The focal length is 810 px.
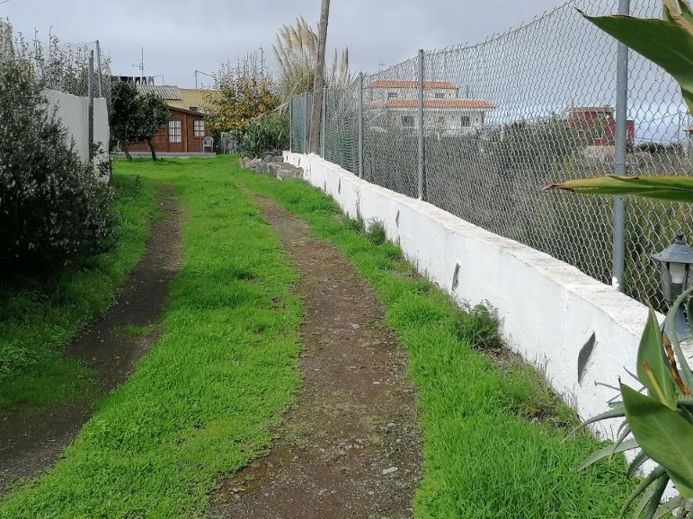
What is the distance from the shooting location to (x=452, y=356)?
484 centimetres

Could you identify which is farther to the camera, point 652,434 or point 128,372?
point 128,372

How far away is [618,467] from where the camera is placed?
3.31 m

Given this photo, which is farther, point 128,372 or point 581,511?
point 128,372

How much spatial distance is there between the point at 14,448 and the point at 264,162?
16.0 metres

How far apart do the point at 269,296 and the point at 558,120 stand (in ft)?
10.1

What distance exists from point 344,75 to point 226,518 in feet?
85.0

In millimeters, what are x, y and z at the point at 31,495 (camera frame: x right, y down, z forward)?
(-1360, 1016, 3470)

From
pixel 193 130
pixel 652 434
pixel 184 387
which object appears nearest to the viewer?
pixel 652 434

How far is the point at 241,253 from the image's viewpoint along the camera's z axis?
8421 millimetres

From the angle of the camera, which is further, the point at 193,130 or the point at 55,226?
the point at 193,130

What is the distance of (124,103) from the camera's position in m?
22.4

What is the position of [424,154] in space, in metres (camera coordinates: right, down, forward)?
(0.74, -1.00, 7.71)

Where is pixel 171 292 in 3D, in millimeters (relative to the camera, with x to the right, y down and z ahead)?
(-1553, 289, 7111)

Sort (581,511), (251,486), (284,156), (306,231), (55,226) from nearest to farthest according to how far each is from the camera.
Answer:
1. (581,511)
2. (251,486)
3. (55,226)
4. (306,231)
5. (284,156)

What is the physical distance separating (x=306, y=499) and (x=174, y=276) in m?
4.59

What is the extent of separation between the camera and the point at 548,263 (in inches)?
181

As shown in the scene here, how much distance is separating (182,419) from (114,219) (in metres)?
3.41

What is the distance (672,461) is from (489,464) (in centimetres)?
141

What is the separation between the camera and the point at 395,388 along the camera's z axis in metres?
4.72

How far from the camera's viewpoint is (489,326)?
515 cm

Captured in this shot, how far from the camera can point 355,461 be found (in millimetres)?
3807

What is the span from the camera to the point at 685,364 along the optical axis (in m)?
2.37
